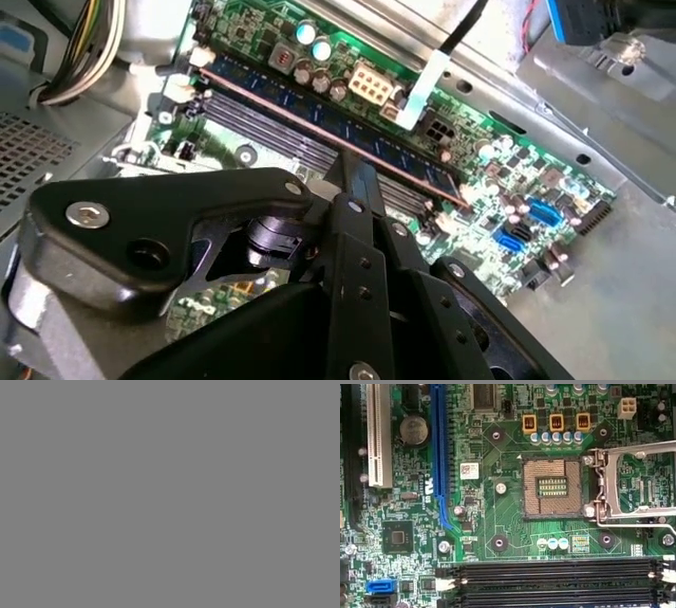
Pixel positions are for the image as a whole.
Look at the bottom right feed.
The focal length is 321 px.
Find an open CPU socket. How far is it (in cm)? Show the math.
Location: (547, 488)
Edge pixels: (552, 459), (552, 517)
Apparent size = 517 − 459 = 58 px
Actual size ≈ 4.1 cm
Depth = focal length × actual size / apparent size = 321 × 4.1 / 58 = 22.7 cm
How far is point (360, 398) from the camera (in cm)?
21.9
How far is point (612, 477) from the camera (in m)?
0.218
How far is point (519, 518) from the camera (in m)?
0.224
